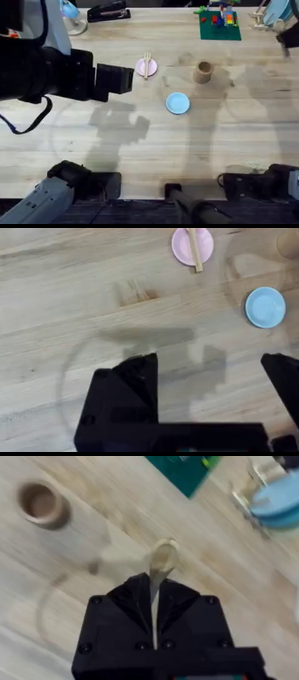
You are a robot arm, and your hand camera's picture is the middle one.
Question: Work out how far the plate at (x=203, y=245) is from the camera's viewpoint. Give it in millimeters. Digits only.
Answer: 431

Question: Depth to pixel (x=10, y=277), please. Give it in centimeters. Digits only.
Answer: 41.5

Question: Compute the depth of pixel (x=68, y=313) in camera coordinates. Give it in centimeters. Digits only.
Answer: 41.8

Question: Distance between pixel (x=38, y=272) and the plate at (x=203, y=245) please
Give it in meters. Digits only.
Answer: 0.306

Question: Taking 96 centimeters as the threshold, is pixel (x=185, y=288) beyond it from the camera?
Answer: No.

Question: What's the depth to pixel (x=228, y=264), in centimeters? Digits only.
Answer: 43.8

